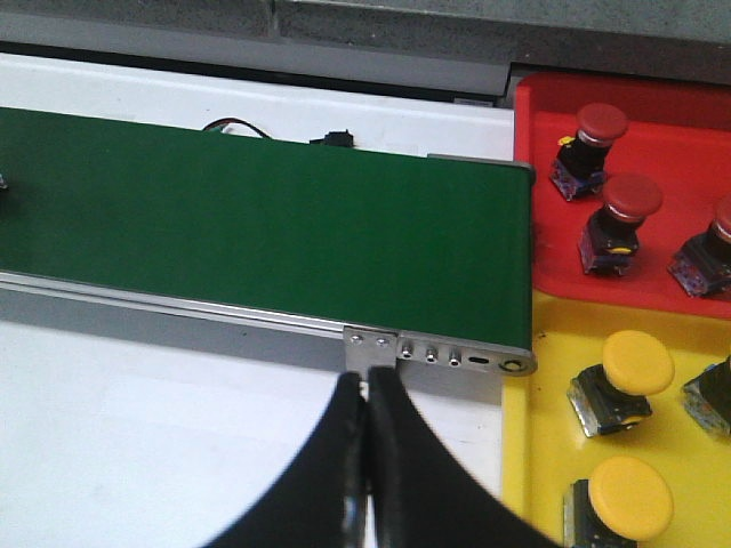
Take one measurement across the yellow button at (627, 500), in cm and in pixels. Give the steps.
Real span ≈ 3.7 cm
Edges: (605, 524), (657, 471)
Apparent span = √((657 - 605)² + (524 - 471)²) = 74 px
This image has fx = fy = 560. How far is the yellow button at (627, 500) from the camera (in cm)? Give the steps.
Depth = focal length × real span / apparent span = 560 × 3.7 / 74 = 28.0 cm
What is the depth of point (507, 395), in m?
0.35
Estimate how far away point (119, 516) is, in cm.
33.6
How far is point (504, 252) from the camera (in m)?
0.36
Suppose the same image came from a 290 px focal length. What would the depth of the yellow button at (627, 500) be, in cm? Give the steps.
Depth = focal length × real span / apparent span = 290 × 3.7 / 74 = 14.5 cm
